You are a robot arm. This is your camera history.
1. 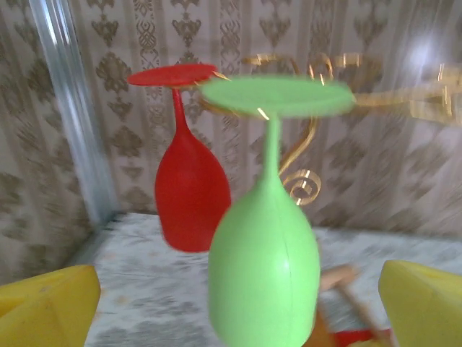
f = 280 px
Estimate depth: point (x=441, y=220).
Around 544 millimeters.
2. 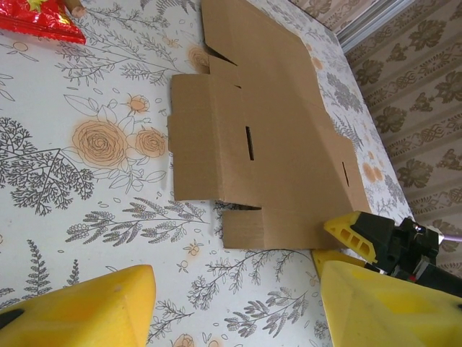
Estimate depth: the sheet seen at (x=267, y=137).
Around 319 millimeters.
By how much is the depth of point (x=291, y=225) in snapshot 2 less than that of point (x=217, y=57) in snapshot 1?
178 millimeters.
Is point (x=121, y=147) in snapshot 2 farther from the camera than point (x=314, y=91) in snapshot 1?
Yes.
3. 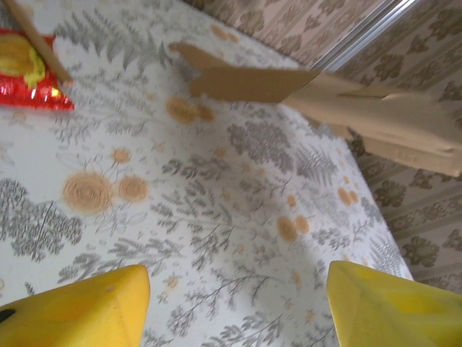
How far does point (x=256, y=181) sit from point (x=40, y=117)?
Around 268 millimeters.
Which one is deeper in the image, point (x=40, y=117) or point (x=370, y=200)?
Point (x=370, y=200).
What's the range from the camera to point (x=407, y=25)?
Around 666 millimeters.
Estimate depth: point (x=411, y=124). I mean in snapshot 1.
Around 473 millimeters.
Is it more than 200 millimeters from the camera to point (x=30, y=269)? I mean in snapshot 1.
Yes.
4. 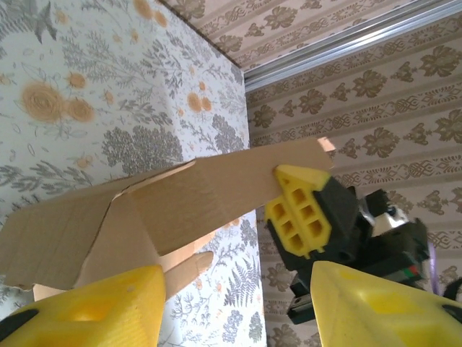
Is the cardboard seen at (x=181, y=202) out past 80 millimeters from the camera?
Yes.
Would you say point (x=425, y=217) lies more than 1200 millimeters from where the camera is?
No.
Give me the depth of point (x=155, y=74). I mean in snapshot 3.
Around 382 millimeters.
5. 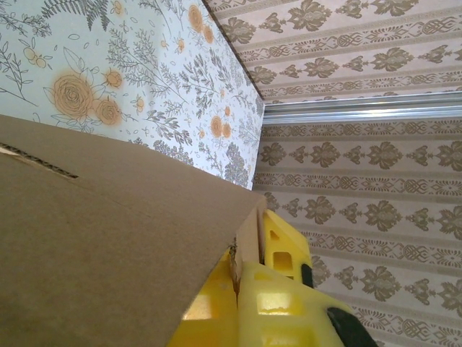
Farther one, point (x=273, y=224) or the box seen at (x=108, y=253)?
Point (x=273, y=224).
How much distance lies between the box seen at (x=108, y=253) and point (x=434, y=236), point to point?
Around 663 millimeters.
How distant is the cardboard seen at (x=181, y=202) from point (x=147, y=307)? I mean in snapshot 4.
Around 67 millimeters.
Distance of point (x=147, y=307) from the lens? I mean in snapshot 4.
Around 78 millimeters.
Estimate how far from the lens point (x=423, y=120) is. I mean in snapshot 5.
Around 639 millimeters.
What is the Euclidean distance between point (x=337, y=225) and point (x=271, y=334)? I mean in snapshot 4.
Around 616 millimeters.
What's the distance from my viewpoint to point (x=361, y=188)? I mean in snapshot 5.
Around 647 millimeters.
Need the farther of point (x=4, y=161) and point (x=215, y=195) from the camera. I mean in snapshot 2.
Point (x=215, y=195).
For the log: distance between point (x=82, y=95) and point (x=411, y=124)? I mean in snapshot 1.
Around 588 millimeters.
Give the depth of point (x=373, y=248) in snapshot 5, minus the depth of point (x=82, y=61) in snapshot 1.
97 millimeters.
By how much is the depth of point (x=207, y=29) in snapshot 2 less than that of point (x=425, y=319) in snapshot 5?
179 millimeters.
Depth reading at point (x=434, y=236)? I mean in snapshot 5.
Around 561 millimeters.
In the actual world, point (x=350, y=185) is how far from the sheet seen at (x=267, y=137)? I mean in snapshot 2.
Around 179 millimeters.
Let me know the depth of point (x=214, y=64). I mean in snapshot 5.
Around 512 millimeters.
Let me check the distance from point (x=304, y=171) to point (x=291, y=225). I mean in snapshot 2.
Around 82 millimeters.
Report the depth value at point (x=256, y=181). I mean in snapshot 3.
Around 408 millimeters.
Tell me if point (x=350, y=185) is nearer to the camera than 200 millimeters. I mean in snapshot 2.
No.
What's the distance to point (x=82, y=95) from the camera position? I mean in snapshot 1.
Around 518 millimeters.
